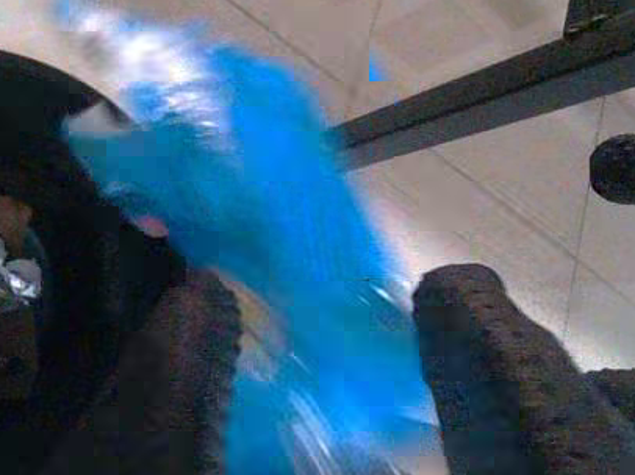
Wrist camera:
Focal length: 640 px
Point 415,41 is at a depth of 91.2 centimetres.
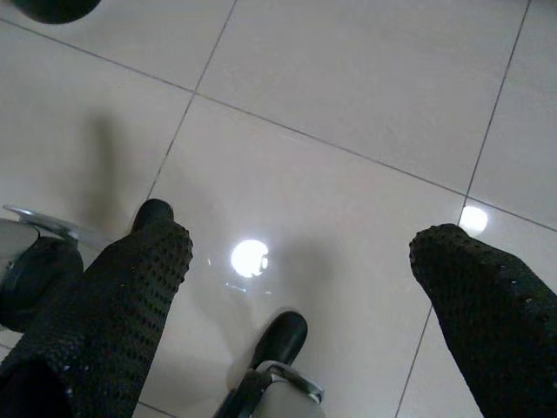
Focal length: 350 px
Point 192,49 is at a depth of 66.7 centimetres.
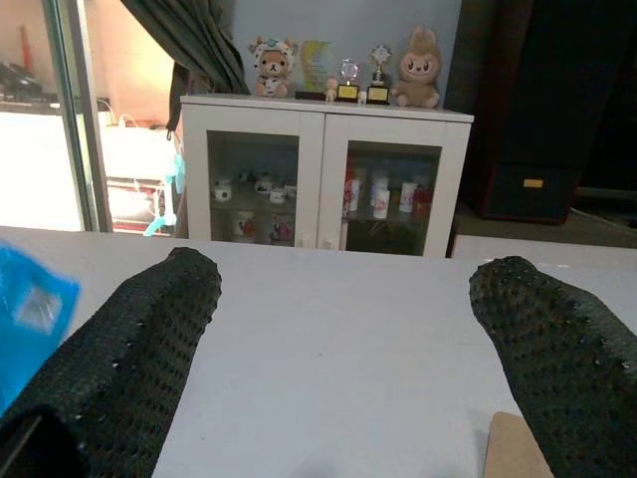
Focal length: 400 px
Point 509,325 is at a depth of 9.0 centimetres.
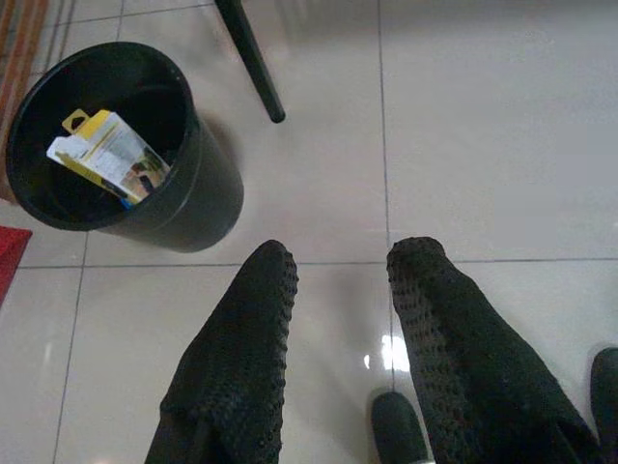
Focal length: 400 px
Point 141,342 is at a depth of 65.5 centimetres.
